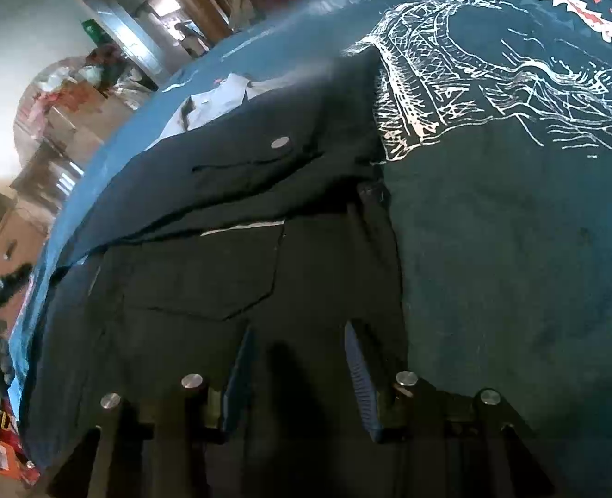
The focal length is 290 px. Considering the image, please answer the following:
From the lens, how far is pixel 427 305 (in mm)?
128

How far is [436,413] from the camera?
2.43 inches

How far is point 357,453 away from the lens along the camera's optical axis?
0.102 metres

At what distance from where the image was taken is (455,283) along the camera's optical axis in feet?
0.410

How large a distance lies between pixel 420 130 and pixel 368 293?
124 millimetres

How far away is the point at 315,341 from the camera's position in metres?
0.143

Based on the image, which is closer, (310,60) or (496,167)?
(496,167)

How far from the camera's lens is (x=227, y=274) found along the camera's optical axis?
19.3cm

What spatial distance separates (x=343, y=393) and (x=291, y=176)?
155mm

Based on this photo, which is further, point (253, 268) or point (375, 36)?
point (375, 36)

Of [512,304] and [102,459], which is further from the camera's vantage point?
[512,304]

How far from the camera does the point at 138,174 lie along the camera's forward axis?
0.375m

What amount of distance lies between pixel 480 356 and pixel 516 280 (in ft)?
0.127

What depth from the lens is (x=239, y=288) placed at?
0.596 ft

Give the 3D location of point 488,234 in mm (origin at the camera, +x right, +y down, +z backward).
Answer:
(93, -8, -125)

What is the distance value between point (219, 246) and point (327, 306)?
103 mm

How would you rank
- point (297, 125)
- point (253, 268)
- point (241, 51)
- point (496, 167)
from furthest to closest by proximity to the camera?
point (241, 51)
point (297, 125)
point (253, 268)
point (496, 167)

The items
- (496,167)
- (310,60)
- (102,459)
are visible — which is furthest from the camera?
(310,60)

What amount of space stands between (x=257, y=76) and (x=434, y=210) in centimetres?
38.3

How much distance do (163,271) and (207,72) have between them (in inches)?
24.64

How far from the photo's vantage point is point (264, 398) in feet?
0.438

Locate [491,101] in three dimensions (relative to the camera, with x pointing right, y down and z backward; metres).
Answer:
(0.134, -0.107, -0.155)

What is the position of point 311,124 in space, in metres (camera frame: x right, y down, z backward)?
(0.005, -0.111, -0.239)
